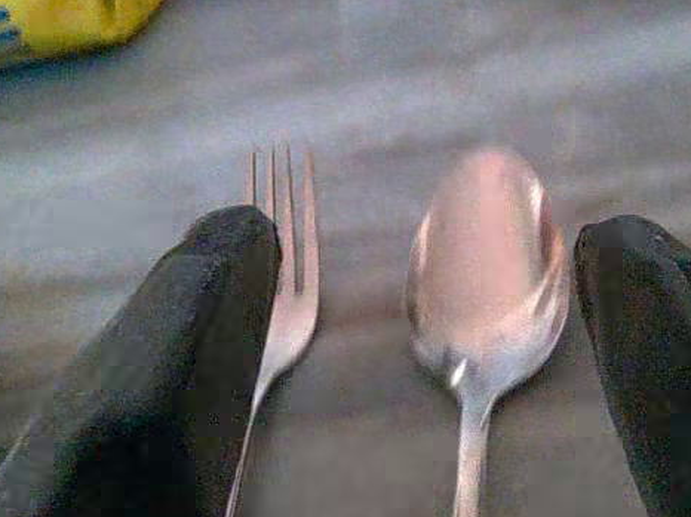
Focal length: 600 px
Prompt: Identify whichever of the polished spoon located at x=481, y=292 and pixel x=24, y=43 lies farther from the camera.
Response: Pixel x=24, y=43

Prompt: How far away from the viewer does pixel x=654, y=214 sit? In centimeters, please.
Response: 16.1 centimeters

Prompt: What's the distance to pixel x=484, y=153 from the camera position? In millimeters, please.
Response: 196 millimeters

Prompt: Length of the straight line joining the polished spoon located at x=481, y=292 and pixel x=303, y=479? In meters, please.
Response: 0.059 meters

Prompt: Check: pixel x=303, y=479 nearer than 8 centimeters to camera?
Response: No

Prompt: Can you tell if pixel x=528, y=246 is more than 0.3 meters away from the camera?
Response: No

